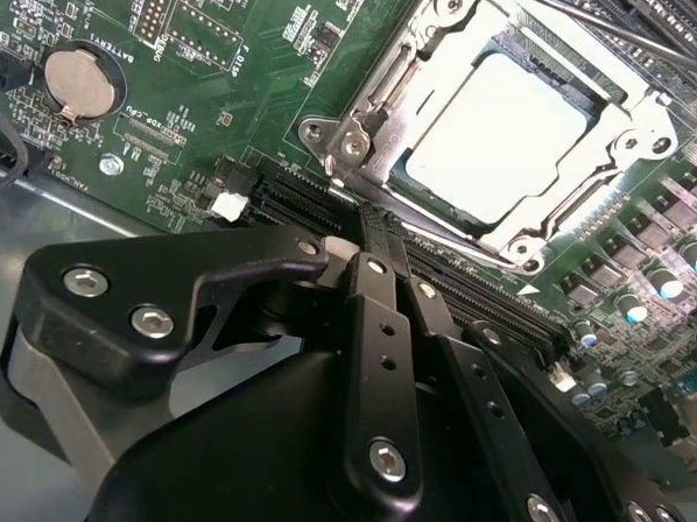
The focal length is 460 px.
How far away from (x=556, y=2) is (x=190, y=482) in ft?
0.454

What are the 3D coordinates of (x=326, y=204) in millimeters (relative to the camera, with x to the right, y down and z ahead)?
(-7, -19, 158)

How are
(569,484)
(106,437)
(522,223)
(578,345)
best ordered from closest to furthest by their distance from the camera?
1. (106,437)
2. (569,484)
3. (522,223)
4. (578,345)

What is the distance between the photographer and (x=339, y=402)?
0.073 meters

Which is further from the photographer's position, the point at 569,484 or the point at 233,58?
the point at 233,58

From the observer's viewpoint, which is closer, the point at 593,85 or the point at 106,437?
the point at 106,437

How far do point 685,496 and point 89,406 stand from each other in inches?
8.67

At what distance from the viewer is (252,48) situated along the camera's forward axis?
132 mm

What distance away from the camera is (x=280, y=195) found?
15.5 cm

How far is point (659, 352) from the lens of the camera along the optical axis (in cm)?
19.9

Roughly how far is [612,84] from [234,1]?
0.110 m

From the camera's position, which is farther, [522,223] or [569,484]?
[522,223]

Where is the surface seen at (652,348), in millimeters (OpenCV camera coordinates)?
(129, 37, 197)

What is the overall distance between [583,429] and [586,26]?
0.342ft

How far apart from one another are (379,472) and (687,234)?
160 mm

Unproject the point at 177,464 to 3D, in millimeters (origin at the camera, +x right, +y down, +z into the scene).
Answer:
(-21, 25, 56)

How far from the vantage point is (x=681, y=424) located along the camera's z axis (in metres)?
0.196

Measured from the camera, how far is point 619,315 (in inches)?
7.38

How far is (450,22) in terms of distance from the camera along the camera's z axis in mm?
122

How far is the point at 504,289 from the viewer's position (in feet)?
0.593

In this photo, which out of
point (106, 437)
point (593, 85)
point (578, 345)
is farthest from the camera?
point (578, 345)

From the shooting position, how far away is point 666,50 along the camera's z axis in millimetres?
129
